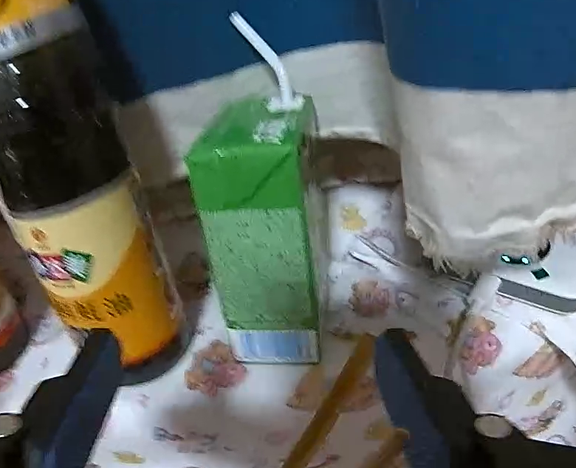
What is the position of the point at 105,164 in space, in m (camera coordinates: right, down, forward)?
(-0.067, -0.026, 0.156)

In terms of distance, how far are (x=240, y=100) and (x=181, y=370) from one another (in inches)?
5.16

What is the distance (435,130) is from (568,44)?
4.5cm

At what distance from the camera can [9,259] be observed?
10.54 inches

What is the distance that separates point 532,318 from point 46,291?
22.9cm

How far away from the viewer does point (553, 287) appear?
0.643ft

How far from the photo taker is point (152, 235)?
7.32 inches

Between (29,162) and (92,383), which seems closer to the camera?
(92,383)

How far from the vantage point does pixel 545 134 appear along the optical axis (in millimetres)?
106

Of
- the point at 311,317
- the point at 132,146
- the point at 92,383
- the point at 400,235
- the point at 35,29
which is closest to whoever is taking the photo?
the point at 92,383

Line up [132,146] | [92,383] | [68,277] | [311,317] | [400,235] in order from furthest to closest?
1. [400,235]
2. [132,146]
3. [311,317]
4. [68,277]
5. [92,383]

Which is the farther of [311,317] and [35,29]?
[311,317]

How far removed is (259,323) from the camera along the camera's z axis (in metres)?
0.192

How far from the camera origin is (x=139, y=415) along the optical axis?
19.2cm

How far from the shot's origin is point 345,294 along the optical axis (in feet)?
0.770

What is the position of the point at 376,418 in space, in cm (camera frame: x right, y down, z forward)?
(4.6, 9.4, 21.6)

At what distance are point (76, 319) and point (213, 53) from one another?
131 millimetres

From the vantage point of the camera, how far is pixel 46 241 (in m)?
0.155

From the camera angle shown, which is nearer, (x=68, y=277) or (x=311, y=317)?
(x=68, y=277)

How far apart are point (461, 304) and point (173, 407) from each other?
0.146m

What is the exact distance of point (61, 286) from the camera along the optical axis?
0.167m

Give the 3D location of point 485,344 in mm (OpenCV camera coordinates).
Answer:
(96, 54, 201)

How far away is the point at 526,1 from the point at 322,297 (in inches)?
5.79
